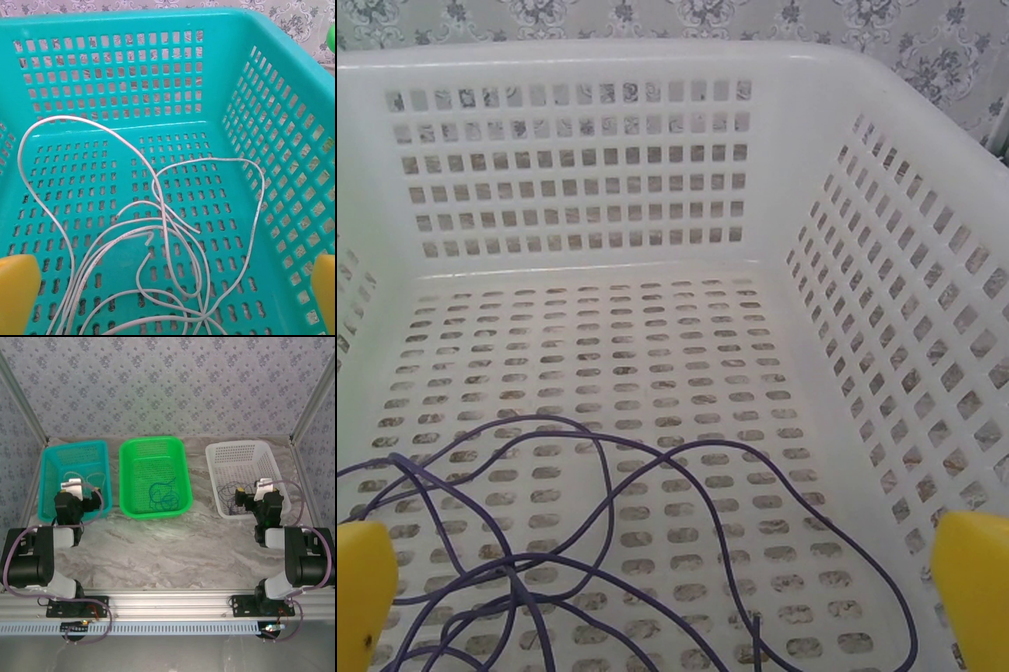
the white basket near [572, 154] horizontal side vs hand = left
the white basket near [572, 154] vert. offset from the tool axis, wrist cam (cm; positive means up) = 4.0
